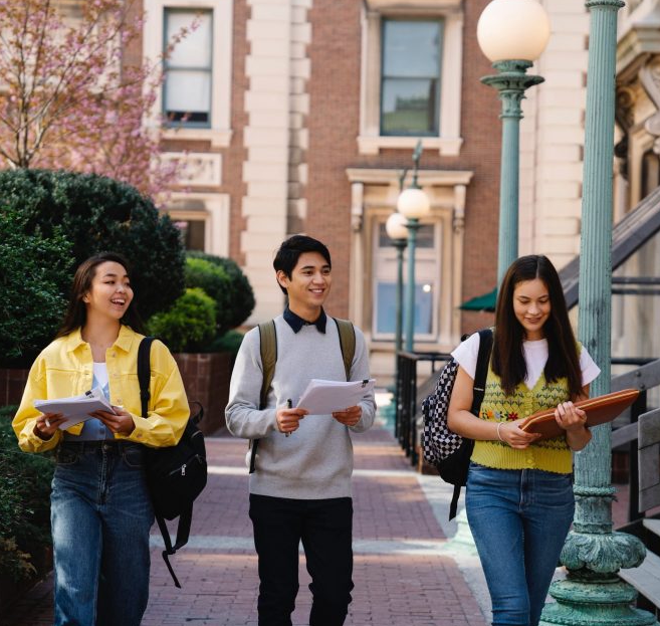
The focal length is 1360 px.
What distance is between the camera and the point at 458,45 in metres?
26.2

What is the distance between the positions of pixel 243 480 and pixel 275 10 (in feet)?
46.7

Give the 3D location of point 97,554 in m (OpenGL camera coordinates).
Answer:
(-0.93, -0.96, -5.43)

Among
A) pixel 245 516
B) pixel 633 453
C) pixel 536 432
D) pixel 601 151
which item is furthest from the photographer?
pixel 245 516

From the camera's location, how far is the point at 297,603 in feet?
26.7

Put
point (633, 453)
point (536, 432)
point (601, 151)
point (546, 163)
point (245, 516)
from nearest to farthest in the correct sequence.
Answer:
point (536, 432) < point (601, 151) < point (633, 453) < point (245, 516) < point (546, 163)

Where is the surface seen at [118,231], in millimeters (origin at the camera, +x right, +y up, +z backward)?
(-1821, 699, -11644)

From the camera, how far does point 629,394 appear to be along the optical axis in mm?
5182

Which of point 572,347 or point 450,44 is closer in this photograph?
point 572,347

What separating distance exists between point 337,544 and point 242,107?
70.4ft

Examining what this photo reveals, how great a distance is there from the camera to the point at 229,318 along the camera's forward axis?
21953 mm

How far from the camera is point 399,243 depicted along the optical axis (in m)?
23.5

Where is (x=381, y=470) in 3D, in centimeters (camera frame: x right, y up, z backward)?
(57, -176, -1517)

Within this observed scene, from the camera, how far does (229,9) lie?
26.1 metres

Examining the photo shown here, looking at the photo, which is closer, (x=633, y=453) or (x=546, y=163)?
(x=633, y=453)

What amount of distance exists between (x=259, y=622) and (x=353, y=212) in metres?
21.0

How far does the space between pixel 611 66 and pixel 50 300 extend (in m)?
4.73

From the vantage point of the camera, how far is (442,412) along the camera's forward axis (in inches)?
220

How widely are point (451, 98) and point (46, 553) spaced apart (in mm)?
19285

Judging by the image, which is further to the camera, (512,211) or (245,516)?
(245,516)

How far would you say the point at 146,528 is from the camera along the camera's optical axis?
5.53 m

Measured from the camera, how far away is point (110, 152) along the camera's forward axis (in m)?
19.2

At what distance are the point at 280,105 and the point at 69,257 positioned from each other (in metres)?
16.2
